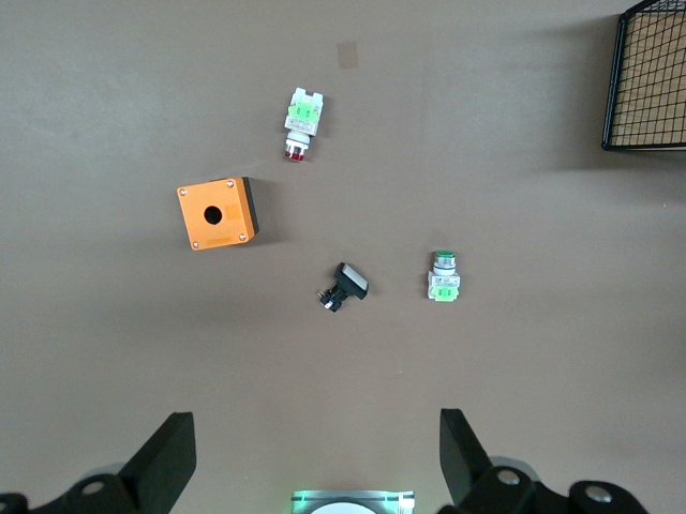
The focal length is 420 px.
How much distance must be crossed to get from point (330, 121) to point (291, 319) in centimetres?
27.7

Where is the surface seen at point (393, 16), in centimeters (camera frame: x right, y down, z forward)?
(5.7, -29.6, 49.8)

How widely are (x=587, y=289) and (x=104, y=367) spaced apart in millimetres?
713

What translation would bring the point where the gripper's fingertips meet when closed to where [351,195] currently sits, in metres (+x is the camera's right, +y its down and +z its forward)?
(0.017, -0.150, 0.387)

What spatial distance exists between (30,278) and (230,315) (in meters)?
0.288

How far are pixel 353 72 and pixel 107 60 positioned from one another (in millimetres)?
306

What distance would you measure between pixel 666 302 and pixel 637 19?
37.3cm

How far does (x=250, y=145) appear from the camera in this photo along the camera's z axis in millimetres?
536

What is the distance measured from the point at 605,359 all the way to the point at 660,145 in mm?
318

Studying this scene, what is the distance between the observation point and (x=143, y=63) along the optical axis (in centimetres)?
51.3

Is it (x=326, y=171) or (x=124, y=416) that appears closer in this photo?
(x=326, y=171)

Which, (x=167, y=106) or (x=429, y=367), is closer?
(x=167, y=106)

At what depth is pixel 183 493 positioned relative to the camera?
675 mm

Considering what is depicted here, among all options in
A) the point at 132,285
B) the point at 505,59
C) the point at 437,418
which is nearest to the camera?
the point at 505,59

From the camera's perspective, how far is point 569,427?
63.5 centimetres

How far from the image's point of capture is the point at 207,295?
0.588m

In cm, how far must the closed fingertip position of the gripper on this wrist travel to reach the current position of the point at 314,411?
49.9

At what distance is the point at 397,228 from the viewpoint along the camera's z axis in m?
0.562

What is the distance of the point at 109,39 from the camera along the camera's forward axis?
1.661 feet

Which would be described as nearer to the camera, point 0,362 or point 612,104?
point 612,104

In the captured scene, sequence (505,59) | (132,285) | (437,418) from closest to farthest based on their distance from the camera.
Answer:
(505,59)
(132,285)
(437,418)

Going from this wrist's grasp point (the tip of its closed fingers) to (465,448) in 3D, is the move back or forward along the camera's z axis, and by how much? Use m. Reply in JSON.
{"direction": "back", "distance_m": 0.044}

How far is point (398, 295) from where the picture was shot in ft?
1.918

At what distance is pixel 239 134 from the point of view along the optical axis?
20.99 inches

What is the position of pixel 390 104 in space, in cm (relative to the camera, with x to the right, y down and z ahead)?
(5.6, -19.9, 52.3)

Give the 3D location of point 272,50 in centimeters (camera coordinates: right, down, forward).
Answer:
(-9.1, -26.0, 50.8)

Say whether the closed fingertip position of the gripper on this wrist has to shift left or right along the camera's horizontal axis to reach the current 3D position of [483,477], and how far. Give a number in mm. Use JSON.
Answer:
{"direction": "right", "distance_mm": 46}
